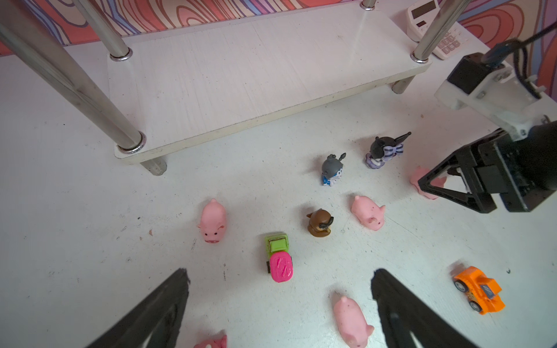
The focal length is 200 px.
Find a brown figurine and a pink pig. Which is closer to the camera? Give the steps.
Brown figurine: pixel (322, 219), depth ~ 23.1 cm
Pink pig: pixel (366, 210), depth ~ 25.9 cm
Compare the depths: 23.1 < 25.9
Closer: brown figurine
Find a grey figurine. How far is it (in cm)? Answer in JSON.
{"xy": [331, 168], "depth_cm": 26.4}
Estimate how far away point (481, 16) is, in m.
0.53
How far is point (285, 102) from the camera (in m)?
0.28
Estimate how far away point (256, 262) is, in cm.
24.6
